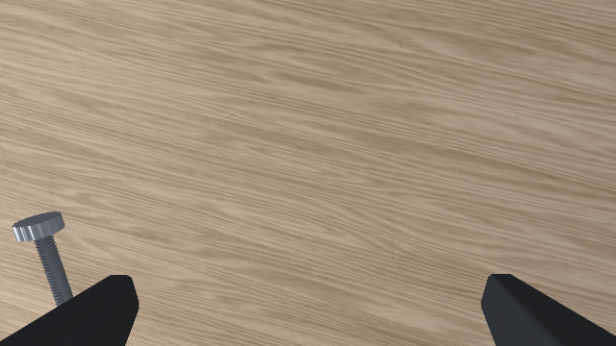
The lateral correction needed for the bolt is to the left.
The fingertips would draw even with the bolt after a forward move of 14.0 centimeters.
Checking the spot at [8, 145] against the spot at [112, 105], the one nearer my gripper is the spot at [112, 105].
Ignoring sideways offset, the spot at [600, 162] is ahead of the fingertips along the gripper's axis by 11.6 centimeters.
